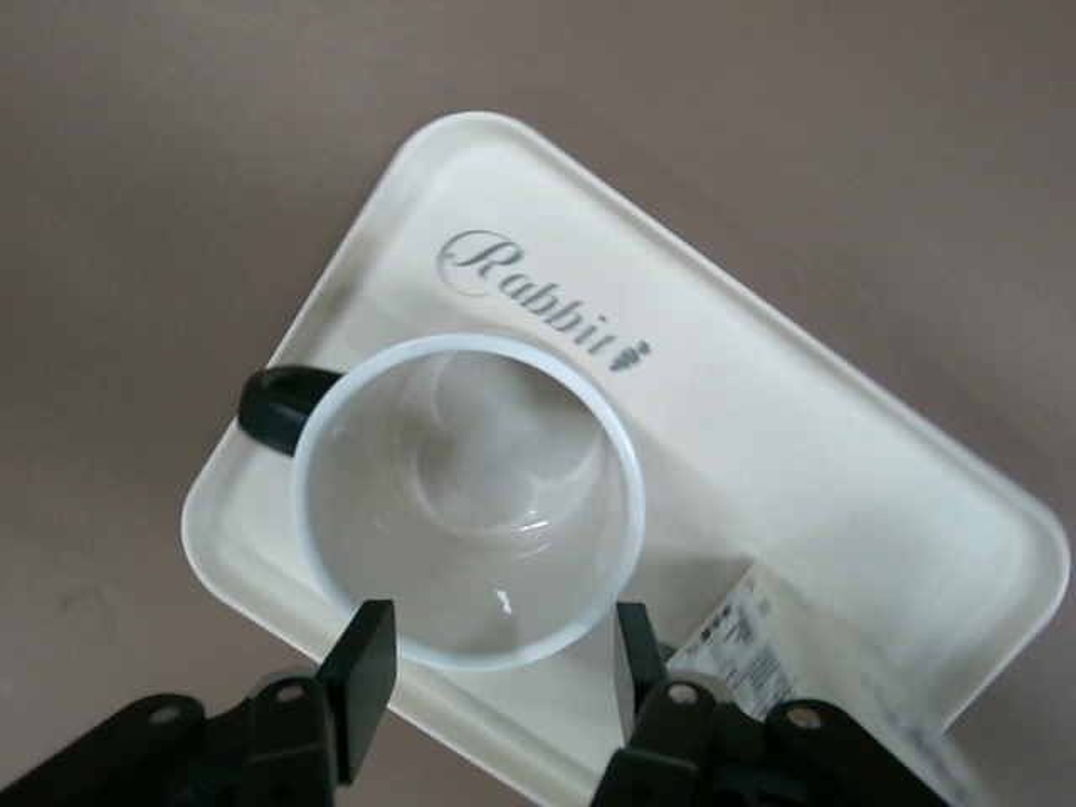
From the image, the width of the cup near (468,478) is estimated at 9.1 centimeters.
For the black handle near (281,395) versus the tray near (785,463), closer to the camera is the black handle.
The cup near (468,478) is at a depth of 25.8 centimeters.
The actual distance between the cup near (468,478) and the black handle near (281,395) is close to 8.5 centimeters.
